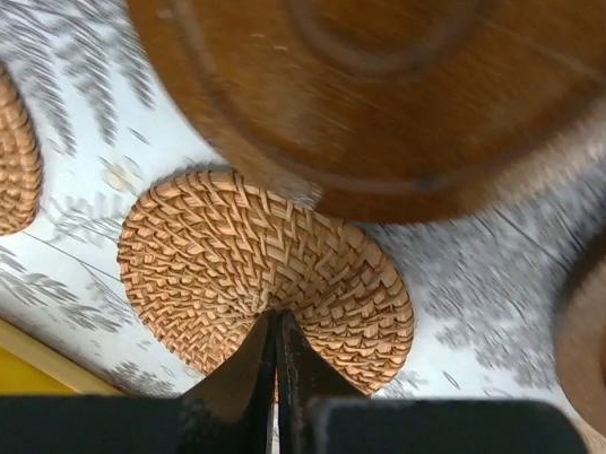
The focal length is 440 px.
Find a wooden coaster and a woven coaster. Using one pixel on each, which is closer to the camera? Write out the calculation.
Wooden coaster: at (596, 332), depth ≈ 10.7 cm
Woven coaster: at (214, 251), depth ≈ 14.0 cm
Comparison: 10.7 < 14.0
Closer to the camera: wooden coaster
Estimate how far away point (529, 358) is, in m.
0.133
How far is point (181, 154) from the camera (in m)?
0.128
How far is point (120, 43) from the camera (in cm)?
11.1
